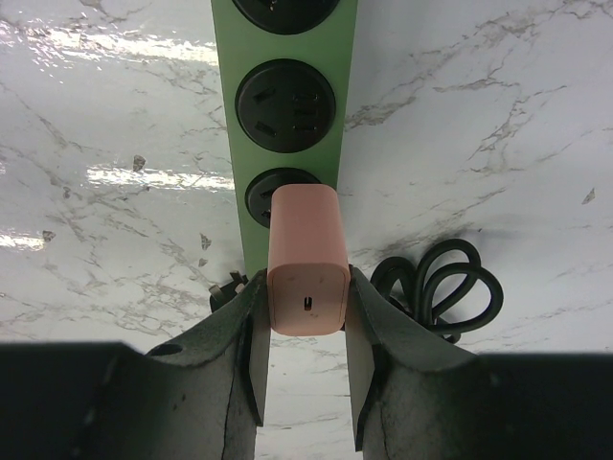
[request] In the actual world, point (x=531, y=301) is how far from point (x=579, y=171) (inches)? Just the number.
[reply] 5.1
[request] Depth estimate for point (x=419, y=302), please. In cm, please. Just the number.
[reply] 25.2
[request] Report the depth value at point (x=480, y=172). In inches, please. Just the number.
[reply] 7.9
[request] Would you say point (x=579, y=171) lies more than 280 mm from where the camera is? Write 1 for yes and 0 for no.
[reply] 0
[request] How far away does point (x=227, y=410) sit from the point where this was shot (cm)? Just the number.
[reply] 7.2
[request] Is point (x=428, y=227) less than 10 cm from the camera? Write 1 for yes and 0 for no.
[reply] 0
